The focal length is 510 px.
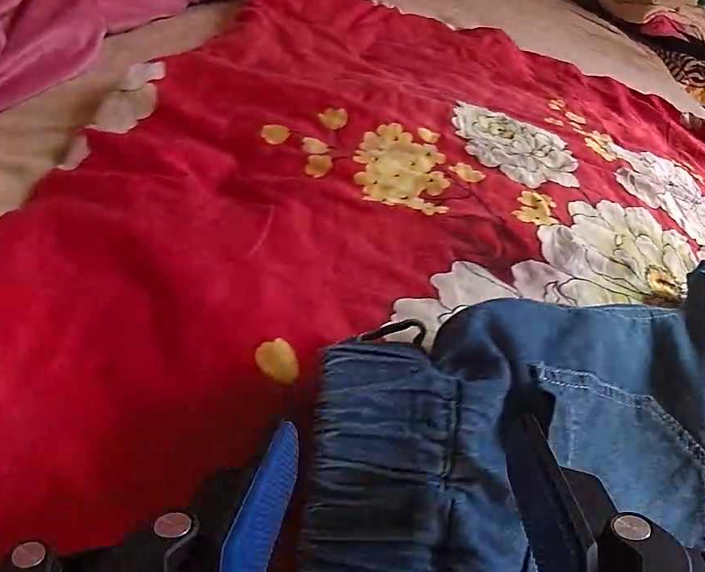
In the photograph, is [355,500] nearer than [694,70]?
Yes

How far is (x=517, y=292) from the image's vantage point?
254mm

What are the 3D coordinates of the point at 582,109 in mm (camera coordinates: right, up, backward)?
(256, 204, -511)

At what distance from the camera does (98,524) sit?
134 millimetres

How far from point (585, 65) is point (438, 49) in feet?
1.432

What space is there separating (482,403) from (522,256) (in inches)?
6.54

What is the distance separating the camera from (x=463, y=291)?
247 millimetres

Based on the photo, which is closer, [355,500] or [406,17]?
[355,500]

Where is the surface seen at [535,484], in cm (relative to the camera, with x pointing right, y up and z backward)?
(3.6, -4.0, -9.1)

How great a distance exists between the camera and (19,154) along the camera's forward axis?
280 millimetres

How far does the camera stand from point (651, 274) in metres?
0.299

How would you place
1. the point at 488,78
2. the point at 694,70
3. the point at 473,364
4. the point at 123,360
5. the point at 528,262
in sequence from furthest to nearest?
the point at 694,70 > the point at 488,78 > the point at 528,262 > the point at 123,360 > the point at 473,364

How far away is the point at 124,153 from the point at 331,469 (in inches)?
9.44

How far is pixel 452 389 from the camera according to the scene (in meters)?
0.135

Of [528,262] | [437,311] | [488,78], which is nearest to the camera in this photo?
[437,311]

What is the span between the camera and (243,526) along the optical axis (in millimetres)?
80

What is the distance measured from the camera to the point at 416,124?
35.1 cm

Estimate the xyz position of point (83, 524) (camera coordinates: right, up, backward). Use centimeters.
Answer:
(-8.8, -7.4, -13.2)

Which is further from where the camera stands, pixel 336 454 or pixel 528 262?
pixel 528 262

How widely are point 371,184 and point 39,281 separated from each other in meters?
0.197

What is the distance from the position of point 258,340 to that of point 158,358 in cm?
4.0

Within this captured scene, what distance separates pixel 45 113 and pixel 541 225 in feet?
1.197

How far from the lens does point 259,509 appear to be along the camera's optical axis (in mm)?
89
